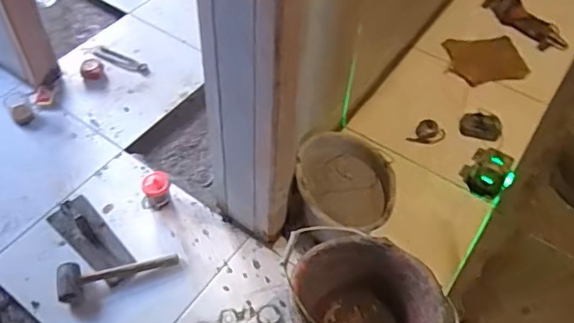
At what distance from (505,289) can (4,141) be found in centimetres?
157.2

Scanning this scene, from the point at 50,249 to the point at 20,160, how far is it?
0.393 meters

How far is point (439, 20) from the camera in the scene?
7.020 ft

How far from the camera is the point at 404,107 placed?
5.778 feet

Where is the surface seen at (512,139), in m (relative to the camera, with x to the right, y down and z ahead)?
(0.714, -0.071, 1.716)

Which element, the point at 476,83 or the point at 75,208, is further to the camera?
the point at 476,83

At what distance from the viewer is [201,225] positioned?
1.489 metres

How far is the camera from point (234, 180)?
1.260 m

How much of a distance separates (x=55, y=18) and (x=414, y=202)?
1.693 meters

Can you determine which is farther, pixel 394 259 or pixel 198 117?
pixel 198 117

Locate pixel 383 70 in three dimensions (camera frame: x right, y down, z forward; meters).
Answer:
(0.343, -0.325, 1.884)

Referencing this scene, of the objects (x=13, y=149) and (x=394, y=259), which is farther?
(x=13, y=149)

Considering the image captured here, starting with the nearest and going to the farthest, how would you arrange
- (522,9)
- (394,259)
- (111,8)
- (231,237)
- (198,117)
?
(394,259), (231,237), (198,117), (522,9), (111,8)

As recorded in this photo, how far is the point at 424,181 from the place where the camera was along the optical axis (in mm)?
1616

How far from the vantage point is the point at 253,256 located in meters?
1.439

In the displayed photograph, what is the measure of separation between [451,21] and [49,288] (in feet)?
5.701

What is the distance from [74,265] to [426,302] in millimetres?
860

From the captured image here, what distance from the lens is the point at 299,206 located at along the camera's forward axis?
5.366 feet

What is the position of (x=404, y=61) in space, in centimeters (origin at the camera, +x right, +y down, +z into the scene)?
(42.3, -36.1, 191.9)

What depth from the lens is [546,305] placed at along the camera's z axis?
4.658 ft

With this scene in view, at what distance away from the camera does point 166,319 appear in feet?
4.292

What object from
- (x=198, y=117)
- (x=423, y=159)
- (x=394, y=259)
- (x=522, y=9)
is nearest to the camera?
(x=394, y=259)

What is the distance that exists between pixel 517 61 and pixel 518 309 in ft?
3.065
